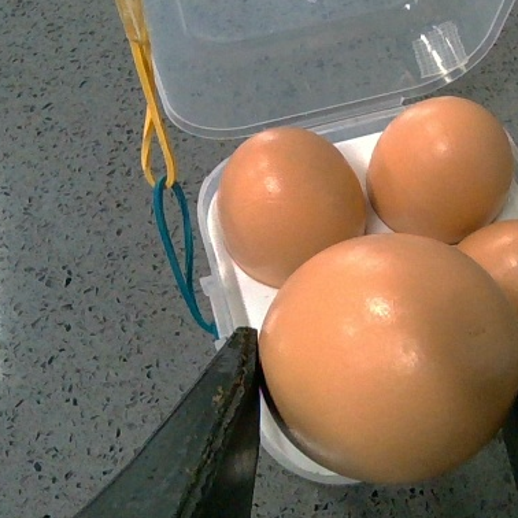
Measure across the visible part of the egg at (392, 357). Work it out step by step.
Physical span ≈ 3.7 cm
Endpoints: (363, 238), (423, 478)
Apparent span = √((423 − 363)² + (478 − 238)²) = 247 px
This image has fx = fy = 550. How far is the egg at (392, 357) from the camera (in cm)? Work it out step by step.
Depth = focal length × physical span / apparent span = 550 × 3.7 / 247 = 8.2 cm
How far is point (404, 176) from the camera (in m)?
0.151
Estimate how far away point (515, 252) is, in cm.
12.9
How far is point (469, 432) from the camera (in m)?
0.076
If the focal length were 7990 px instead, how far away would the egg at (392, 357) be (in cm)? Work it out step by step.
Depth = focal length × physical span / apparent span = 7990 × 3.7 / 247 = 119.7 cm
